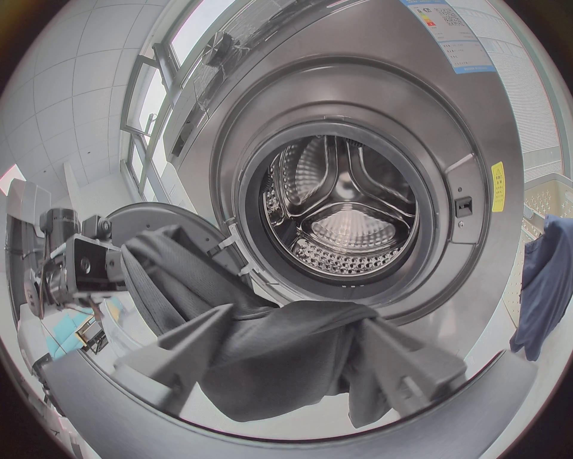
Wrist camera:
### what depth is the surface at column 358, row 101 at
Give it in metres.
0.124 metres

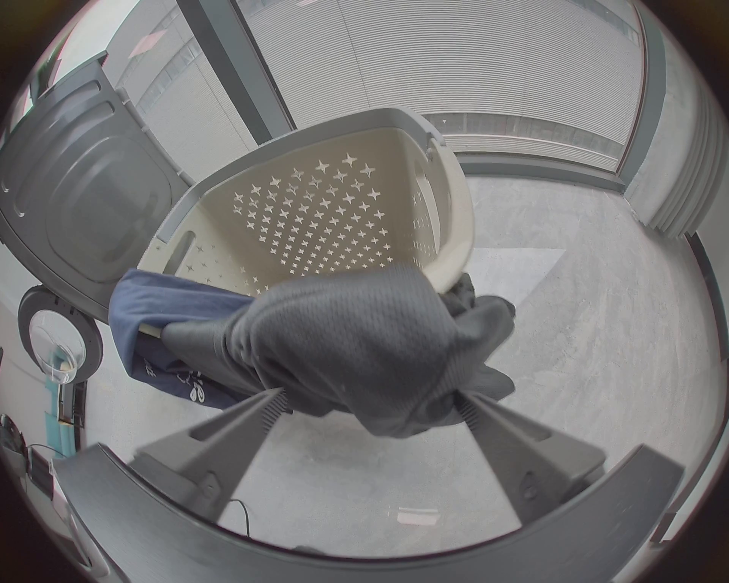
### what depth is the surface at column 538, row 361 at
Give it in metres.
0.303 metres

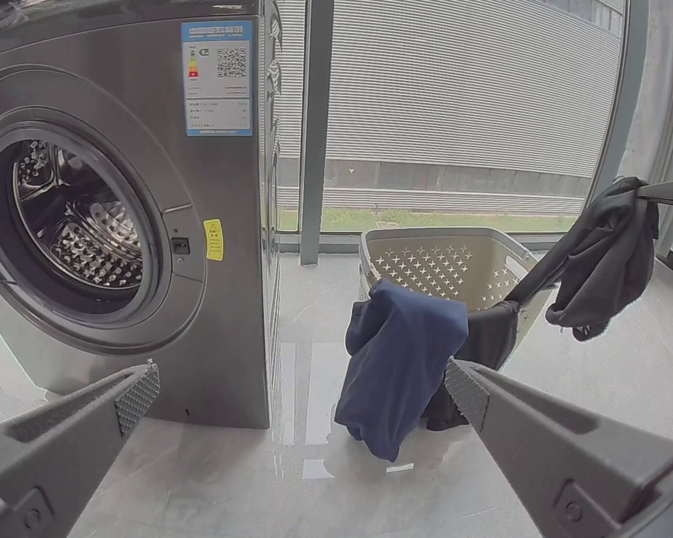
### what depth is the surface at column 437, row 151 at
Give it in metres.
1.107 metres

